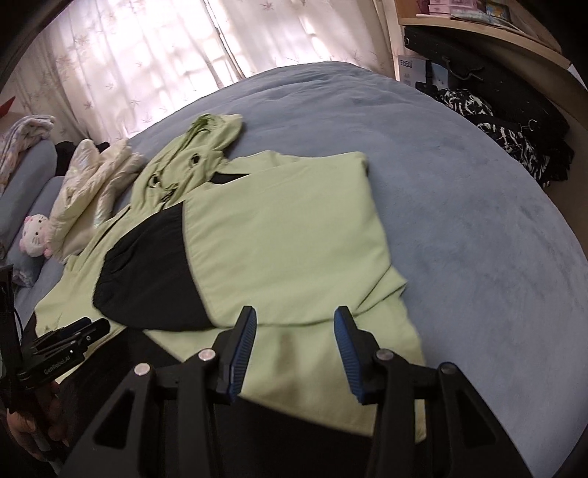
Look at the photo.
Q1. Is point (230, 407) nearer the camera than point (250, 338), or is it the reverse?
A1. point (250, 338)

Q2. Let me know the depth of point (132, 357).
A2. approx. 0.166 m

Q3. I need to know: is point (175, 339) nearer the camera than point (355, 70) is? Yes or no?
A3. yes

Q4. How far does point (210, 243) sit from point (230, 407)?
A4. approx. 0.166 m

